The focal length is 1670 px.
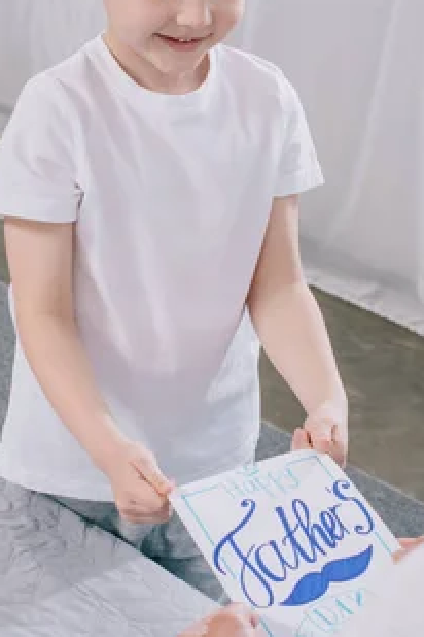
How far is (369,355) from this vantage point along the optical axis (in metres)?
2.79

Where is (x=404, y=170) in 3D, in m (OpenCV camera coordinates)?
(0.33, -0.26, 2.87)

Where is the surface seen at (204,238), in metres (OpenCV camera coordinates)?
(-0.01, -0.08, 1.61)

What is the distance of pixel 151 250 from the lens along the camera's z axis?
63.1 inches

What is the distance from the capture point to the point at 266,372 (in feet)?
8.92

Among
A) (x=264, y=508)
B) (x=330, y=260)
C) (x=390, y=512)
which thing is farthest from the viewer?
(x=330, y=260)

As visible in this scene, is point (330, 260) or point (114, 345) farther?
point (330, 260)

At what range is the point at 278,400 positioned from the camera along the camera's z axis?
264 cm

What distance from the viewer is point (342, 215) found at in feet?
9.66

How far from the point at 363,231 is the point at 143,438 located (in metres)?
1.36

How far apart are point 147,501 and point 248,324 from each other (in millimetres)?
296

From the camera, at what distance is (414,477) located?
249 cm

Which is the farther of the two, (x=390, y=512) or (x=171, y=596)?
(x=390, y=512)

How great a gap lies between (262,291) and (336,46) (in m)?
1.30

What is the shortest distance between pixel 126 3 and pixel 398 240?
57.3 inches

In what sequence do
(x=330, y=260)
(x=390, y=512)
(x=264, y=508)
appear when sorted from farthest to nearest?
(x=330, y=260)
(x=390, y=512)
(x=264, y=508)

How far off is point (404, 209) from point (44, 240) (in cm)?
143

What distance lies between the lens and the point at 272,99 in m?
1.64

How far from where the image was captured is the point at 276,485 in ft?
4.92

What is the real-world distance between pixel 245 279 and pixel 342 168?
1.34 meters

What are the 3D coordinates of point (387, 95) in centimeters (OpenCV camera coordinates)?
(30, -38, 283)

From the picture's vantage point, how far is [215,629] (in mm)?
1323

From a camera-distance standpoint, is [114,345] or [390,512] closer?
[114,345]
